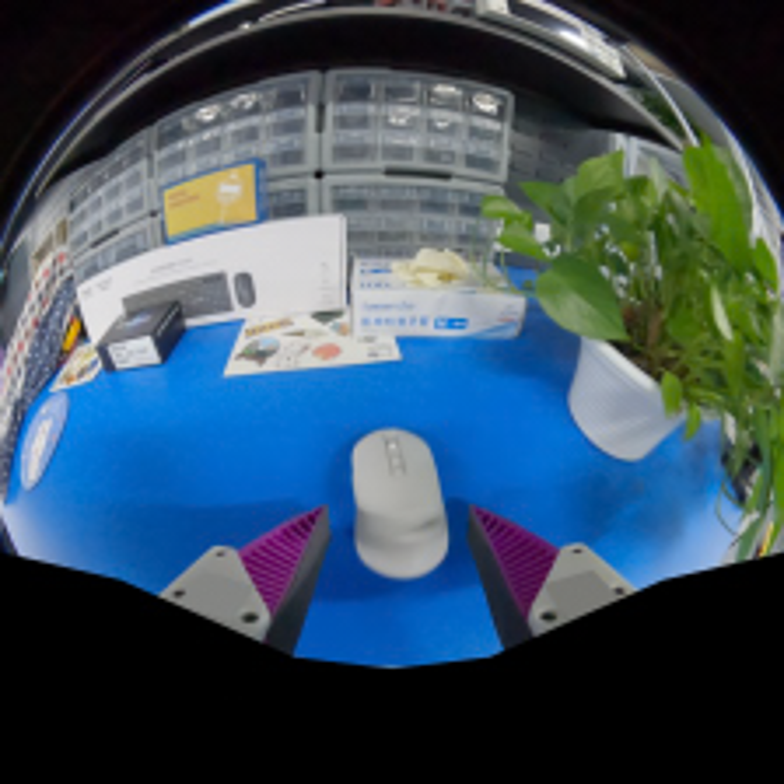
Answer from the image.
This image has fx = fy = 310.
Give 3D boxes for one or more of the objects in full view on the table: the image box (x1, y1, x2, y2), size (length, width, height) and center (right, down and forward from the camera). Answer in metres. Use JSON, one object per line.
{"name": "white computer mouse", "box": [354, 427, 448, 578], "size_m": [0.112, 0.060, 0.035], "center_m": [0.003, 0.074, 0.204]}

